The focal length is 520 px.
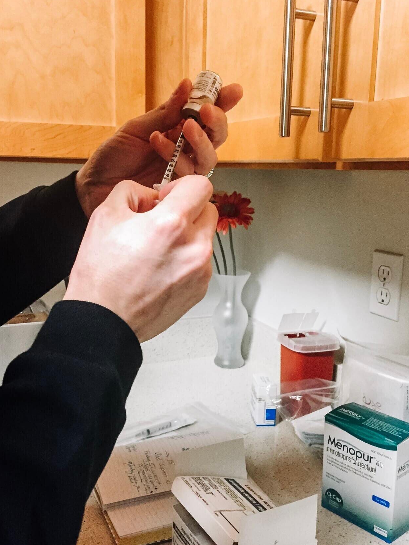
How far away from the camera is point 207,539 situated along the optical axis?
638 millimetres

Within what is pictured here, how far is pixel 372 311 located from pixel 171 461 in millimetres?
485

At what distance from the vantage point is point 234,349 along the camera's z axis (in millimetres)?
1383

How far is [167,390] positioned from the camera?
1250 millimetres

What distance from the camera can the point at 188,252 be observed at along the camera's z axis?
48 centimetres

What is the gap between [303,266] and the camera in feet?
4.11

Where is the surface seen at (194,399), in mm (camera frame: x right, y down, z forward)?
(-22, 290, 1198)

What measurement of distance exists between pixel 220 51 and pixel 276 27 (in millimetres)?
180

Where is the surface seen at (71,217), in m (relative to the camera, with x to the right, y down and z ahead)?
(-0.20, -0.08, 0.78)

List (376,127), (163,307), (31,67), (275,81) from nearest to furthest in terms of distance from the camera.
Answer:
(163,307) → (376,127) → (275,81) → (31,67)

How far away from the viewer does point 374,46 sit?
0.59 meters

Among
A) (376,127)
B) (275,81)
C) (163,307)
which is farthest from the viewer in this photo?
(275,81)

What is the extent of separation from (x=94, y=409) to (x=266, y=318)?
1053 millimetres

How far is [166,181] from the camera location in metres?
0.66

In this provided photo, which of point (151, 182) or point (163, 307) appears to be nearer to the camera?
point (163, 307)

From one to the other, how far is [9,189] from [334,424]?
94 centimetres

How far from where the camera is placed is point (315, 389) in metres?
1.05

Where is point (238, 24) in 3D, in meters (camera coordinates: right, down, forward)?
(0.06, -0.40, 0.85)

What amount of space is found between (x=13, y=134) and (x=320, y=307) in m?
0.73

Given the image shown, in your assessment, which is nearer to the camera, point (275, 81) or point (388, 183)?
point (275, 81)

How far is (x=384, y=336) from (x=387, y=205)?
0.25m

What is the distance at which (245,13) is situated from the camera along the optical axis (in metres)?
0.83

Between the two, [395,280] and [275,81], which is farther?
[395,280]
